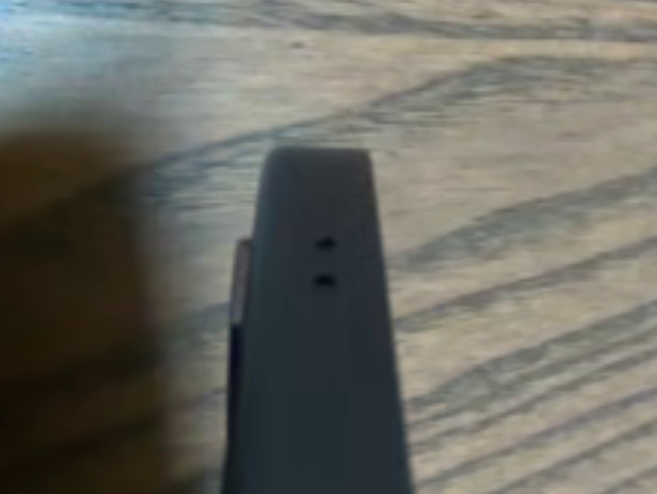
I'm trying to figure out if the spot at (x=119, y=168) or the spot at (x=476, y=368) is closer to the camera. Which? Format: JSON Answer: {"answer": "spot at (x=119, y=168)"}
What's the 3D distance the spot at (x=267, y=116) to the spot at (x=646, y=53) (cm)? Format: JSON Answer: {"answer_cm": 5.9}
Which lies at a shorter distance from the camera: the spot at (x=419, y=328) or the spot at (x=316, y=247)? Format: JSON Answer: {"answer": "spot at (x=316, y=247)"}
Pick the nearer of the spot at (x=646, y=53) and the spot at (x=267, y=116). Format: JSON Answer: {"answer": "spot at (x=267, y=116)"}
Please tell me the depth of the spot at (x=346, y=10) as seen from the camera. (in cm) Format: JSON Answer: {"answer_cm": 10.5}
